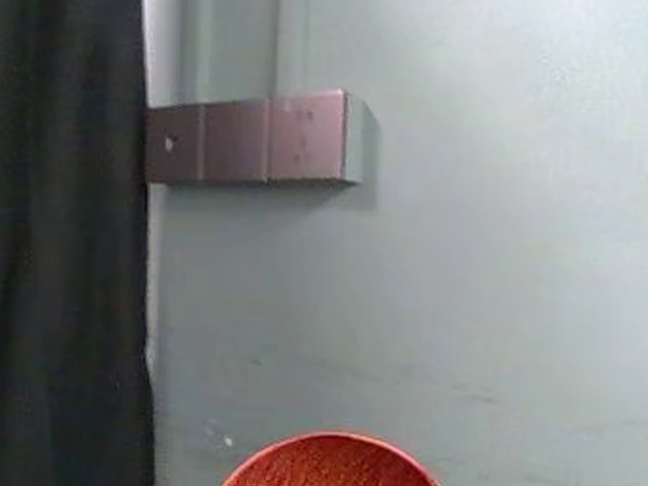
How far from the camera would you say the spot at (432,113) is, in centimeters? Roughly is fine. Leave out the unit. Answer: 73
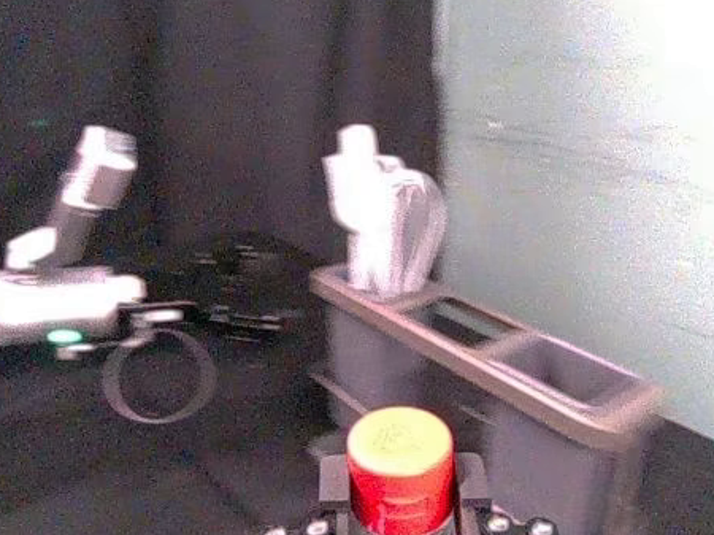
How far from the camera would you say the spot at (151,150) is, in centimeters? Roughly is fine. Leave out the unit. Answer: 90
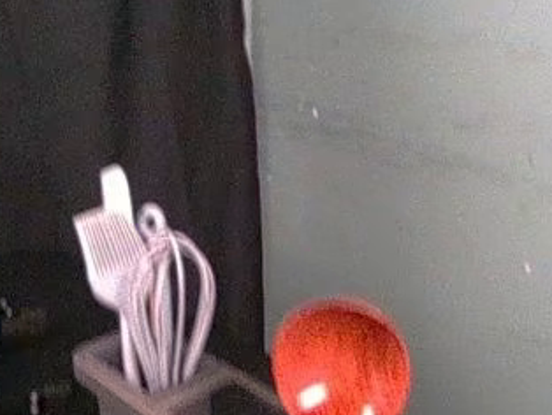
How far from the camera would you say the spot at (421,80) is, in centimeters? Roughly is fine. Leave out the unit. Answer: 84
